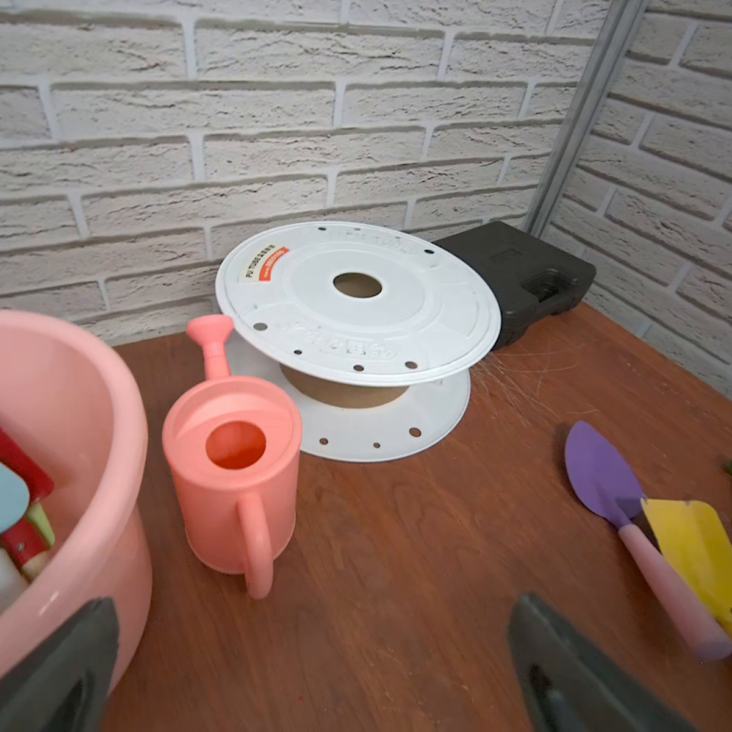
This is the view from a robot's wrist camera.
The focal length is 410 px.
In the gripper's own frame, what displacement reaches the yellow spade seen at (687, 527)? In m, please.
right: 0.334, down: 0.189 and forward: 0.209
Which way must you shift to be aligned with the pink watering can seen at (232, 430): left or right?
left
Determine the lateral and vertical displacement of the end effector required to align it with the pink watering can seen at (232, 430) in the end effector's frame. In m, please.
left: 0.057 and down: 0.073
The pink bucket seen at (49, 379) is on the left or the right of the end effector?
left
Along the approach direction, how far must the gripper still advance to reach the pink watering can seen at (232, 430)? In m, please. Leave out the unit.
0.179
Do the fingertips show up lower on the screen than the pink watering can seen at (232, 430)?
yes
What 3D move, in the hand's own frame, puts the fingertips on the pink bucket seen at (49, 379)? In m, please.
left: 0.165, down: 0.028 and forward: 0.165
